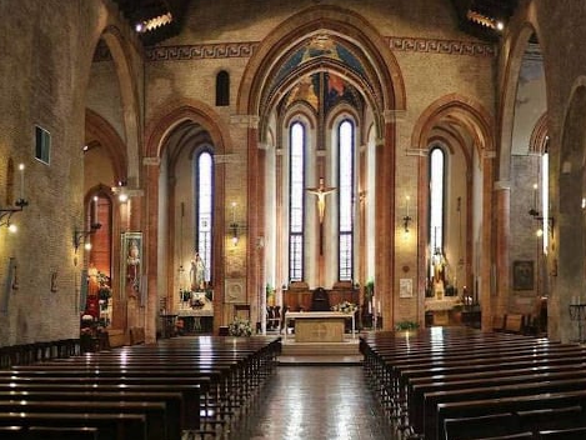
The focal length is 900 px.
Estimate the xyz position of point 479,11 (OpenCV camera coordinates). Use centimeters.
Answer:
(620, -692, 2994)

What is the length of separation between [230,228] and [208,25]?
7145mm

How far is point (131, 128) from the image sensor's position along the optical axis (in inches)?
1221

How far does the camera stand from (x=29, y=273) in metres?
19.8

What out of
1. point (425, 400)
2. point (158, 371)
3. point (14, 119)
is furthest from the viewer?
point (14, 119)

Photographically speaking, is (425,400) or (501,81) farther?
(501,81)

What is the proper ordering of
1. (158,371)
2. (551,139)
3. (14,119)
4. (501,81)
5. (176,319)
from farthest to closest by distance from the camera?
(176,319), (501,81), (551,139), (14,119), (158,371)

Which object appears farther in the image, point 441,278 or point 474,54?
point 441,278

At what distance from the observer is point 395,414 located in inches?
519

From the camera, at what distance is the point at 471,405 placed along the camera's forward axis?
284 inches

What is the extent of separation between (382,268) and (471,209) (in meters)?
8.65

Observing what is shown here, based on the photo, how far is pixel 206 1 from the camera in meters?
31.9

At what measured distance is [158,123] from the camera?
31.7 m

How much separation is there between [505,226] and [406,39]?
739cm

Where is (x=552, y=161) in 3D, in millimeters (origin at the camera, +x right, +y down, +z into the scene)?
(6524, -1459, 22536)

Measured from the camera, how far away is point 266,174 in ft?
131

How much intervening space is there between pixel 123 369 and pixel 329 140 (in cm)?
3219

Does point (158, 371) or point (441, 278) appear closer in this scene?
point (158, 371)

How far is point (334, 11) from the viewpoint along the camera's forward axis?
31.6 meters

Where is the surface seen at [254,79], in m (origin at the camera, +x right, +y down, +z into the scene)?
(-1.35, -4.90, 31.54)

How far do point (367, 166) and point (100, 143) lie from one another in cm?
1275

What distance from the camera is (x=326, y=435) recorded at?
11290mm

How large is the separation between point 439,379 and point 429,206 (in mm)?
30999
